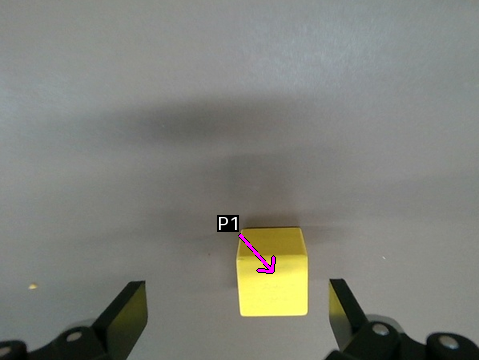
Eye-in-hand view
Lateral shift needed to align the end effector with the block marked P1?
Maybe 22 millimeters to the right.
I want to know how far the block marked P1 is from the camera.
Somewhere near 218 millimeters.
